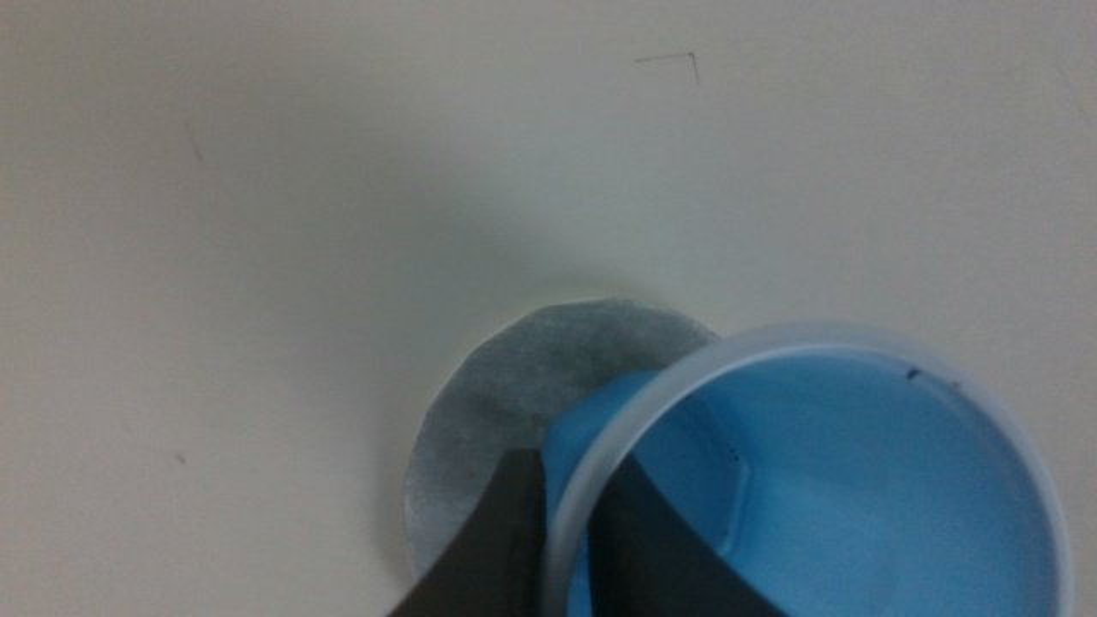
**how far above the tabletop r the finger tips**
2.3 in.

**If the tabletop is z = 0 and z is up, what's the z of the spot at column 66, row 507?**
0.0 in.

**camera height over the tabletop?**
7.0 in.

